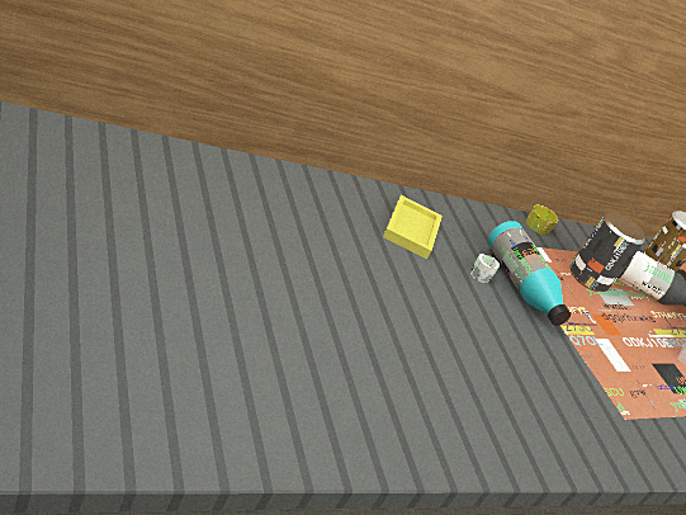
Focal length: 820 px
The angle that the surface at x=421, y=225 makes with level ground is 0 deg.
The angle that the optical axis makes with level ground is 34 deg.
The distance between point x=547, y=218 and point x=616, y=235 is 18.3 centimetres.
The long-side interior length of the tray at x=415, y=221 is 9.3 centimetres.
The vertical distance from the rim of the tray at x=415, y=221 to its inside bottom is 0.8 centimetres.
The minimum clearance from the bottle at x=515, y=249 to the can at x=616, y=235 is 10.1 centimetres.
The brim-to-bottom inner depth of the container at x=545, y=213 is 2.5 centimetres.
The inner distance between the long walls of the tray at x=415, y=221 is 5.5 centimetres.
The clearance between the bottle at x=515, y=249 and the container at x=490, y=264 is 2.3 centimetres.
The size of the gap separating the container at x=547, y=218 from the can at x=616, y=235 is 7.0 centimetres.
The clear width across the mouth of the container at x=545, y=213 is 4.5 centimetres.
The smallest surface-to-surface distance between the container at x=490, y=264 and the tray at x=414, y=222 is 6.6 centimetres.
